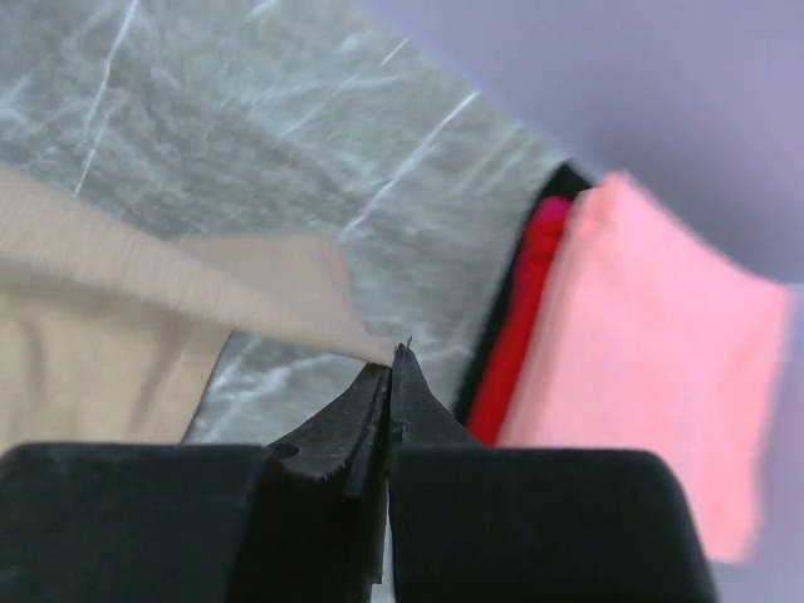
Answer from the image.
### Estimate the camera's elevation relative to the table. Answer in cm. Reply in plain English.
The lens's height over the table is 34.4 centimetres.

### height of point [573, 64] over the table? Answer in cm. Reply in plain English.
Measured up from the table, point [573, 64] is at 7.6 centimetres.

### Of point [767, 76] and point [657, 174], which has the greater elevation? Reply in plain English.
Of point [767, 76] and point [657, 174], point [767, 76] is higher.

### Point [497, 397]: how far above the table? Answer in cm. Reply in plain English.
Relative to the table, the height of point [497, 397] is 5.0 centimetres.

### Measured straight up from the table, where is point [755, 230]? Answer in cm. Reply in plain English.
Point [755, 230] is 6.5 centimetres above the table.

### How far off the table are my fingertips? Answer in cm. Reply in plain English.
The fingertips are 20.4 centimetres off the table.

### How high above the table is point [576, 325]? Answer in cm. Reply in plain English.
Measured up from the table, point [576, 325] is at 9.6 centimetres.

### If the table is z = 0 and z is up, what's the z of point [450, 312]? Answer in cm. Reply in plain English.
Point [450, 312] is 0.0 centimetres above the table.

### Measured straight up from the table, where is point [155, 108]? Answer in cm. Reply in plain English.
Point [155, 108] is 0.0 centimetres above the table.

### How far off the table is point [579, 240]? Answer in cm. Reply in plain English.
Point [579, 240] is 8.6 centimetres above the table.

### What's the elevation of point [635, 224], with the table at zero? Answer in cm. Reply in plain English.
Relative to the table, the height of point [635, 224] is 9.8 centimetres.

